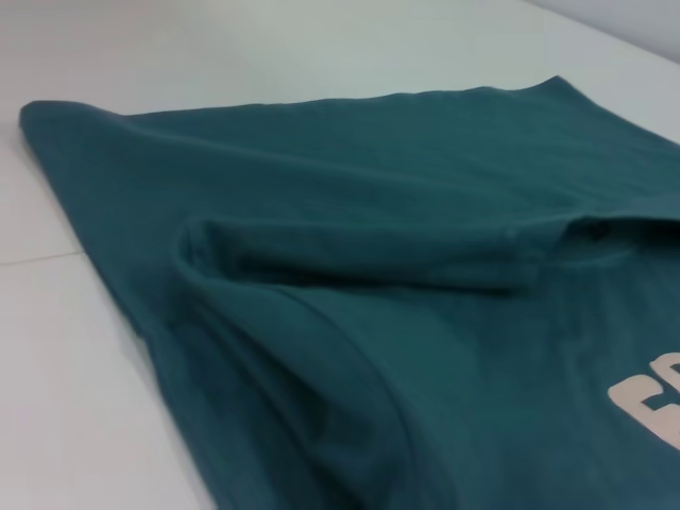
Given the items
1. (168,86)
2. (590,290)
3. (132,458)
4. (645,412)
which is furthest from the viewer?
(168,86)

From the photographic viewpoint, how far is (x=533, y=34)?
870mm

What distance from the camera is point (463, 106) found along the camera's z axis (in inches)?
23.05

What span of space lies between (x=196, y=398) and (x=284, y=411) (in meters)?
0.04

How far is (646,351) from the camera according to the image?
0.32 metres

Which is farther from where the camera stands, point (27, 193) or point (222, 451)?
point (27, 193)

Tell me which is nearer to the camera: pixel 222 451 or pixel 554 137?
pixel 222 451

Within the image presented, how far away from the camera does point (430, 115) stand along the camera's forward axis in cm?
55.6

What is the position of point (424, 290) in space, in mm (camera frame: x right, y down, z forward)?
(48, 17, 337)

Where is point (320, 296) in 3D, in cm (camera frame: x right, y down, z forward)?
(-0.6, 1.9, 31.4)

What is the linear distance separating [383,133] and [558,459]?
0.31 meters

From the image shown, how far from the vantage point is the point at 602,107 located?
644 mm

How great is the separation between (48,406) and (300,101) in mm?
358

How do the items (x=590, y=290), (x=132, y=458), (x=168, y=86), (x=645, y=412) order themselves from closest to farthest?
(x=132, y=458) < (x=645, y=412) < (x=590, y=290) < (x=168, y=86)

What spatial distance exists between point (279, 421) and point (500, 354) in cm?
11.4

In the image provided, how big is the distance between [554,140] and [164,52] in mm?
354

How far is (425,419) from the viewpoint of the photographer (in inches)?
10.07

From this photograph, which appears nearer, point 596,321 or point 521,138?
point 596,321

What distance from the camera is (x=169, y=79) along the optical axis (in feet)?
1.78

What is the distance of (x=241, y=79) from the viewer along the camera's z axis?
22.36 inches

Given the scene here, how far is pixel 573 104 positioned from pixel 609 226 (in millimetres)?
276

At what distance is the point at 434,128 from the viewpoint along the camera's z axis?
532 millimetres

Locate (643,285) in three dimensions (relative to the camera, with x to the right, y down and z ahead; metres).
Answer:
(0.178, 0.015, 0.375)
